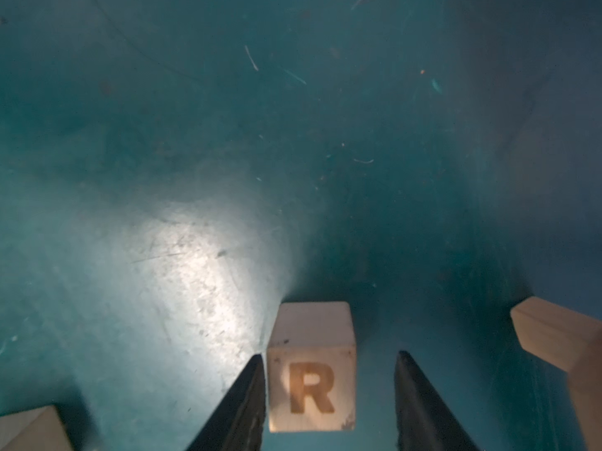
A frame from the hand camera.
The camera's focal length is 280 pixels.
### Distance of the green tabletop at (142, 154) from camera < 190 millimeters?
Yes.

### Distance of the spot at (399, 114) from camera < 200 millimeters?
Yes.

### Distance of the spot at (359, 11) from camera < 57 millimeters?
No.

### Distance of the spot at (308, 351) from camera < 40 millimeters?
No.

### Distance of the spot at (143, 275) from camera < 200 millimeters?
Yes.

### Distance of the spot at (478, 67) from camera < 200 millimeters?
Yes.

